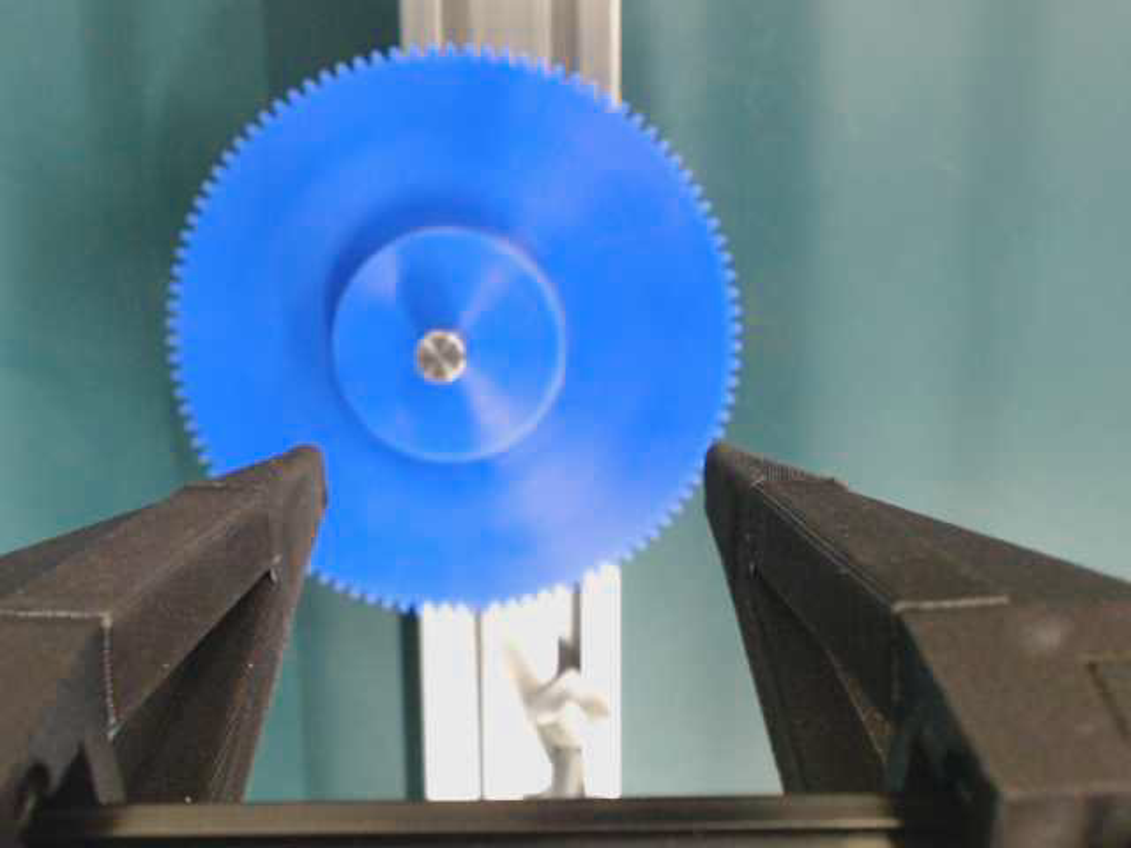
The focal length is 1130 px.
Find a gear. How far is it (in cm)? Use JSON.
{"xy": [601, 264], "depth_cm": 29.9}
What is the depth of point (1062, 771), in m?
0.082
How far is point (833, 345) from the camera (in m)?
0.354
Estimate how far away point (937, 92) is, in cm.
33.9
